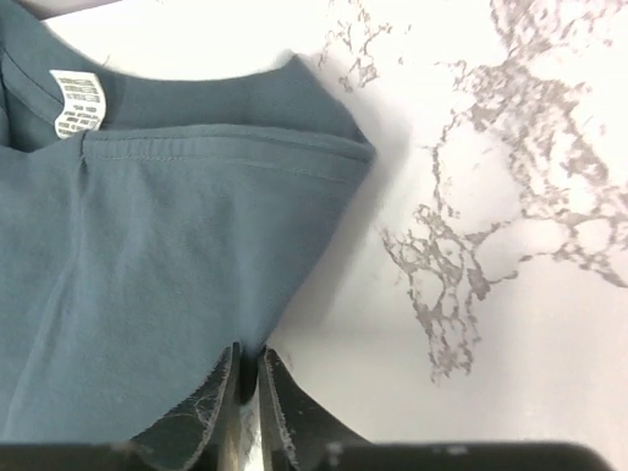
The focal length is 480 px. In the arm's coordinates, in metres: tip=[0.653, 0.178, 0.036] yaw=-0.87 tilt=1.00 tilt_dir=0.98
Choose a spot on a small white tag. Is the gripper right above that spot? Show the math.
Small white tag: pixel (81, 88)
Spot straight below the gripper: (254, 360)
Error right in the image ≈ -0.073 m
Error up in the image ≈ 0.106 m
Image right, in the arm's axes = (cos(yaw), sin(yaw)) = (cos(-0.87), sin(-0.87)) = (0.645, -0.764)
Image up, in the arm's axes = (-sin(yaw), cos(yaw)) = (0.764, 0.645)
Move = error right × image right + error up × image up = -0.073 × (0.645, -0.764) + 0.106 × (0.764, 0.645) = (0.034, 0.124) m
New position = tip + move = (0.653, 0.178) + (0.034, 0.124) = (0.687, 0.302) m
Distance to move = √(0.034² + 0.124²) = 0.129 m
Lined up (within 0.02 m)? 0.129 ≥ 0.02, so no
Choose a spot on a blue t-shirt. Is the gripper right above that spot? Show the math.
Blue t-shirt: pixel (59, 284)
Spot straight below the gripper: (254, 360)
Error right in the image ≈ -0.080 m
Error up in the image ≈ 0.029 m
Image right, in the arm's axes = (cos(yaw), sin(yaw)) = (cos(-0.87), sin(-0.87)) = (0.645, -0.764)
Image up, in the arm's axes = (-sin(yaw), cos(yaw)) = (0.764, 0.645)
Move = error right × image right + error up × image up = -0.080 × (0.645, -0.764) + 0.029 × (0.764, 0.645) = (-0.029, 0.080) m
New position = tip + move = (0.653, 0.178) + (-0.029, 0.080) = (0.624, 0.258) m
Distance to move = √((-0.029)² + 0.080²) = 0.085 m
Lined up (within 0.02 m)? 0.085 ≥ 0.02, so no
